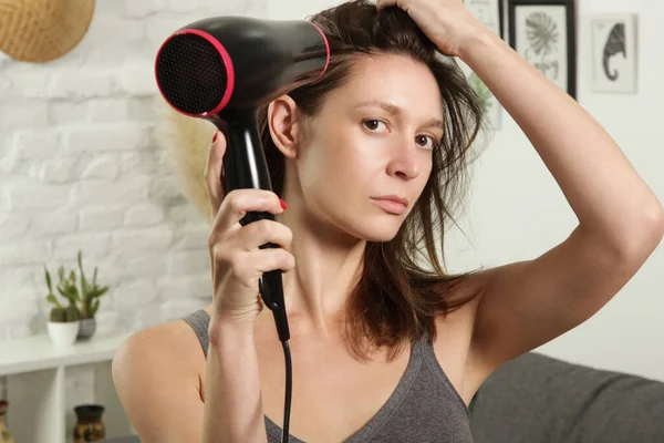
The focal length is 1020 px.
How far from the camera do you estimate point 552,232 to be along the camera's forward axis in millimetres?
3297

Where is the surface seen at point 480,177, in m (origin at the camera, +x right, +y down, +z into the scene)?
(0.51, -0.15, 3.50)

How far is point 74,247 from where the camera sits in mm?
3146

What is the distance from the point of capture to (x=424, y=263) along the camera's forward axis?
1.96 meters

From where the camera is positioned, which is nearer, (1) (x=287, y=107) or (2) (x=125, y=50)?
(1) (x=287, y=107)

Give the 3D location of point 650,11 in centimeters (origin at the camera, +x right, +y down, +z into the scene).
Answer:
(93, -61, 298)

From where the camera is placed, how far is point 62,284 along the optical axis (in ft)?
10.0

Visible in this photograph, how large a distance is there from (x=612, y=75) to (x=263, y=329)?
197 centimetres

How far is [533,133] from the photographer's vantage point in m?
1.24

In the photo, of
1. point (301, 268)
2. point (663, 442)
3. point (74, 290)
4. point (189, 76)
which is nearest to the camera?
point (189, 76)

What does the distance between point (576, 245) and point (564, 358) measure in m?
2.13

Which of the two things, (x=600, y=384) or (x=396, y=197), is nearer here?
(x=396, y=197)

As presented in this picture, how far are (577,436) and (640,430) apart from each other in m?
0.16

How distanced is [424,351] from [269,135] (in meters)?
0.39

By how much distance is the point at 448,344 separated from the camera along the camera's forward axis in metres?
1.50

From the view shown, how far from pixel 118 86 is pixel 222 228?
7.48 ft

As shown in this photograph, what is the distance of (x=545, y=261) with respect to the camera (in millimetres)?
1356

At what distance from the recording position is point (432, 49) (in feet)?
4.56

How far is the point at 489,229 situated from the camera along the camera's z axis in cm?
351

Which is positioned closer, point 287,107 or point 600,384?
point 287,107

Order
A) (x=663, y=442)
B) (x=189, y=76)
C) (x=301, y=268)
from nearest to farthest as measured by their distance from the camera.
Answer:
(x=189, y=76), (x=301, y=268), (x=663, y=442)

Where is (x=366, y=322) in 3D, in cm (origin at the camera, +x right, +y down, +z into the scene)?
(5, 15, 149)

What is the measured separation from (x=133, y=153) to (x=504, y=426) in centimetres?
153
